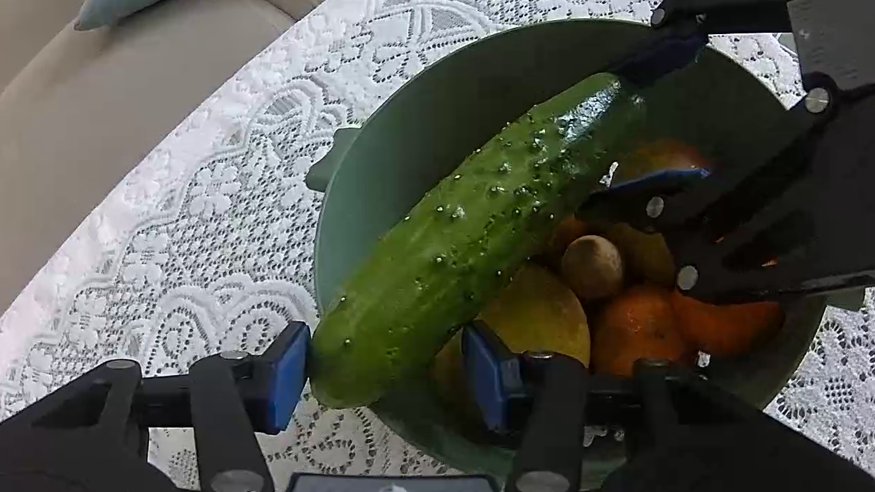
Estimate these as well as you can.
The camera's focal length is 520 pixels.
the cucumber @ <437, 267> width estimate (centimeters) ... 4
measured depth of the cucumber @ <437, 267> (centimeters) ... 14
